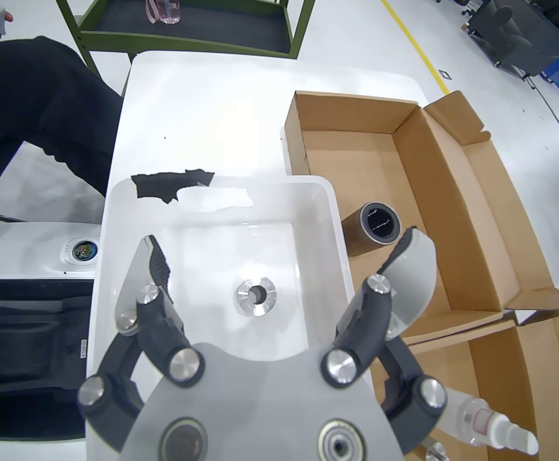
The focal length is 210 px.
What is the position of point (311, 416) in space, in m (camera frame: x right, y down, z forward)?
(0.009, 0.047, 0.048)

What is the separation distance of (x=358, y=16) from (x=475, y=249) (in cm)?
243.3

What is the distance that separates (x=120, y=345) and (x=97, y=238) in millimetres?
490

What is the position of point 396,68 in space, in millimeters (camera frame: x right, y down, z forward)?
(953, -1191, 1546)

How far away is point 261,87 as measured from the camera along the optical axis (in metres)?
0.368

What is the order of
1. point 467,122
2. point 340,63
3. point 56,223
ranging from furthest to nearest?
point 340,63 → point 56,223 → point 467,122

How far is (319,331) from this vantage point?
0.737 feet

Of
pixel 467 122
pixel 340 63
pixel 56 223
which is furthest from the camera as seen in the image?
pixel 340 63

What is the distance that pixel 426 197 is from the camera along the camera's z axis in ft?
1.031

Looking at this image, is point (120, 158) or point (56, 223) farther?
point (56, 223)

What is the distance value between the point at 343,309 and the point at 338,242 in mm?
57

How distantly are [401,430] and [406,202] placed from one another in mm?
335

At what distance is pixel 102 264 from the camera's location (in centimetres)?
15.4

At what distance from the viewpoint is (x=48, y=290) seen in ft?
1.432

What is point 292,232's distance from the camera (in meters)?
0.282

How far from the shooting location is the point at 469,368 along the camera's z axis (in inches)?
10.05

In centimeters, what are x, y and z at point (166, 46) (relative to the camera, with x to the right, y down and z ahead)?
(-31.2, -50.5, 57.2)

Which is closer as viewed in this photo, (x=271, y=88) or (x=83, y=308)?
(x=271, y=88)

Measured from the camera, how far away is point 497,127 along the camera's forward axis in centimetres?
158.0

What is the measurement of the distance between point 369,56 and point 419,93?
4.966ft

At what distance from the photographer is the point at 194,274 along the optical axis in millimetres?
246

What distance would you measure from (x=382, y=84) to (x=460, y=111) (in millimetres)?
167

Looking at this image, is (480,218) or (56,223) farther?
(56,223)
